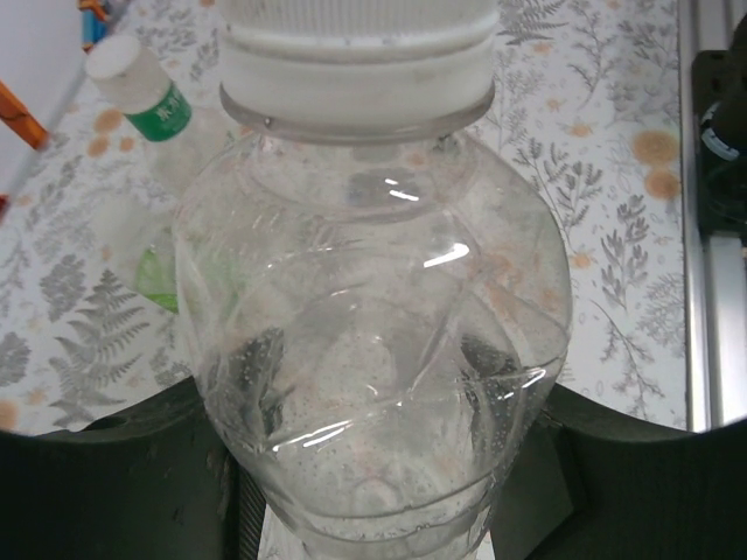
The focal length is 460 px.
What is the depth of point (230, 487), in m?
0.10
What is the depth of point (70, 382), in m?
0.43
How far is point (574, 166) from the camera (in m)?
0.42
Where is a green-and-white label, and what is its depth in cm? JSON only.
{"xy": [159, 123], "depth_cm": 30.7}
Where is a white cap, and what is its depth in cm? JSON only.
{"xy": [123, 69], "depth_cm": 27.2}
